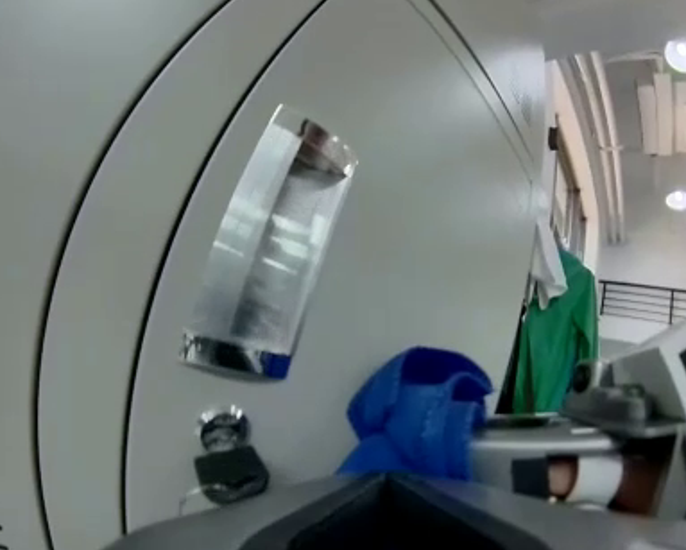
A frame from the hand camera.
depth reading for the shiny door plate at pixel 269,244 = 105 mm
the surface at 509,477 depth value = 72 mm
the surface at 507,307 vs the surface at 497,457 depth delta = 155 mm
